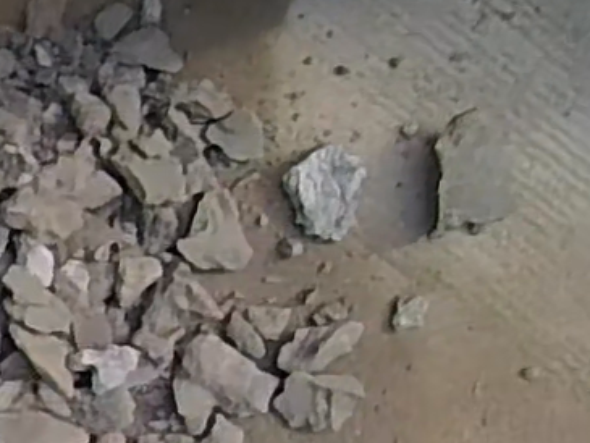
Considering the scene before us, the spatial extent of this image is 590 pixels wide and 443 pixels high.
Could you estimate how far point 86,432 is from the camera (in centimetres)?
85.3

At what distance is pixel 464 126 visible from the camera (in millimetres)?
844

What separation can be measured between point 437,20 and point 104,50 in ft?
0.97

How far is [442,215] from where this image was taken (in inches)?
32.94

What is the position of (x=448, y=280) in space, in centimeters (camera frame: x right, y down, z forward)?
(13.6, 5.2, 87.1)

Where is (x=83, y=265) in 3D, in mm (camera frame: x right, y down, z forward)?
(-179, 38, 856)

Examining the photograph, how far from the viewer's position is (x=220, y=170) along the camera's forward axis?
895 millimetres

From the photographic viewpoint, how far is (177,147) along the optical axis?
87.4cm

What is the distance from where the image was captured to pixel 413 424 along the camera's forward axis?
870 millimetres

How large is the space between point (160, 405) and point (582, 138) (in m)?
0.44

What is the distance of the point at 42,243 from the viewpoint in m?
0.83

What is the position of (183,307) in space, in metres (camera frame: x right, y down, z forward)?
(-0.097, 0.075, 0.871)

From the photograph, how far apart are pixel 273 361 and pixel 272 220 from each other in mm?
124

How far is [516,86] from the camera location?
882 millimetres

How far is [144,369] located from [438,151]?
0.32 metres

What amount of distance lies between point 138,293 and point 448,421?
11.54 inches

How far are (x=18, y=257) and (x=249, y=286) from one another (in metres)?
0.20

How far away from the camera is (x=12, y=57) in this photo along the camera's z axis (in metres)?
0.90
